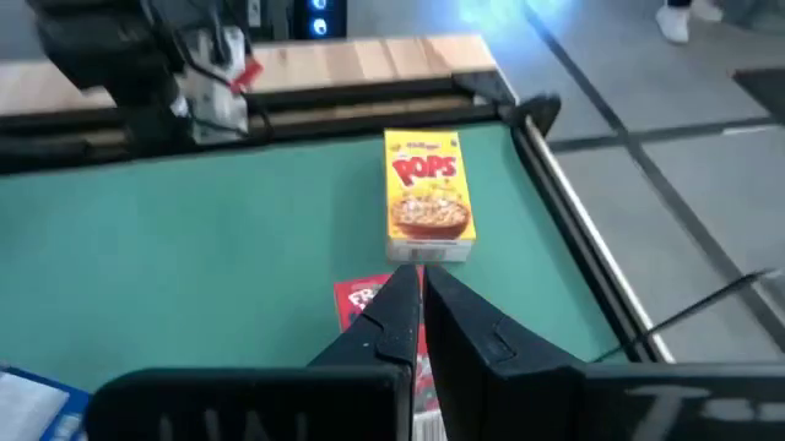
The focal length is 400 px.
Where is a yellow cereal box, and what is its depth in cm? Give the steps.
Position in the image: (432, 234)
Edges: (387, 196), (468, 194)
Apparent span = √((468 − 387)² + (196 − 194)²) = 81 px
True span ≈ 6.5 cm
Distance = focal length × true span ÷ apparent span = 400 × 6.5 ÷ 81 = 32.1 cm
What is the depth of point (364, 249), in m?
0.334
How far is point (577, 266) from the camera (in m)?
0.342
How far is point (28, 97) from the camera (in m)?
0.365
